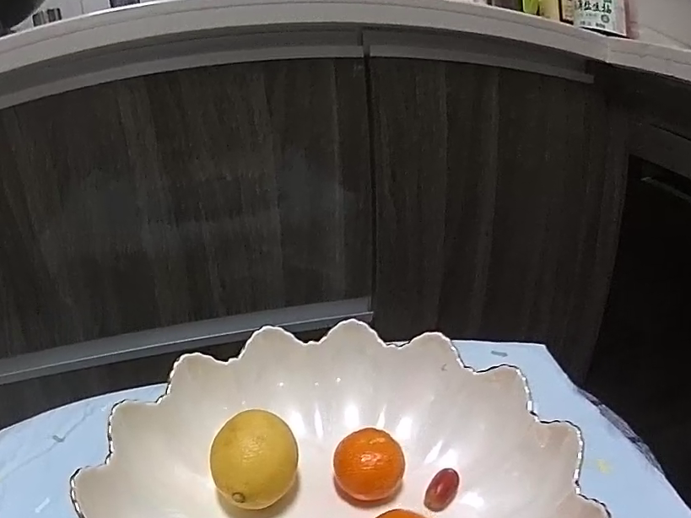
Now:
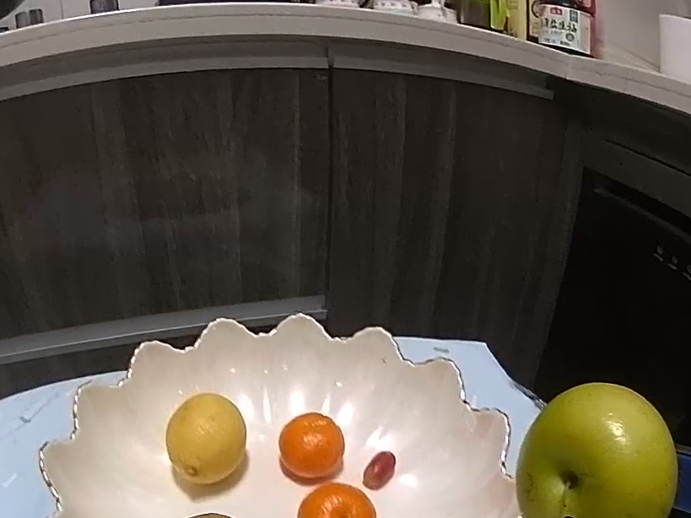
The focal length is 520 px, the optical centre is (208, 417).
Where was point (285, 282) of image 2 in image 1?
[330, 284]
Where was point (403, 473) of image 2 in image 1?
[467, 493]
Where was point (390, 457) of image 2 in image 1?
[453, 475]
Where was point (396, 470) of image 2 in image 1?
[459, 489]
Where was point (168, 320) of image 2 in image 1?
[209, 327]
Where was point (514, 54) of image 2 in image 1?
[551, 37]
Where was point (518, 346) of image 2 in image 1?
[569, 344]
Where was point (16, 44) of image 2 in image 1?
[35, 43]
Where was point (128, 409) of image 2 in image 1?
[168, 429]
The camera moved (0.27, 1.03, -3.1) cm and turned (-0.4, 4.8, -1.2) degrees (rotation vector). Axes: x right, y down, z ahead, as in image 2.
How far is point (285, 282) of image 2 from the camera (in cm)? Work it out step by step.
In image 1: (330, 284)
Lens distortion: small
With the camera's turn undone = (330, 284) rotated by (0.4, -4.8, 1.2) degrees = (288, 284)
Shift in x = 288 - 285 = 3 px, too small to triangulate
Depth by eye ≈ 66.0 cm
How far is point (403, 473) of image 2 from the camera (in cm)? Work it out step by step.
In image 1: (467, 493)
Lens distortion: too large to triangulate
Depth by eye ≈ 34.2 cm
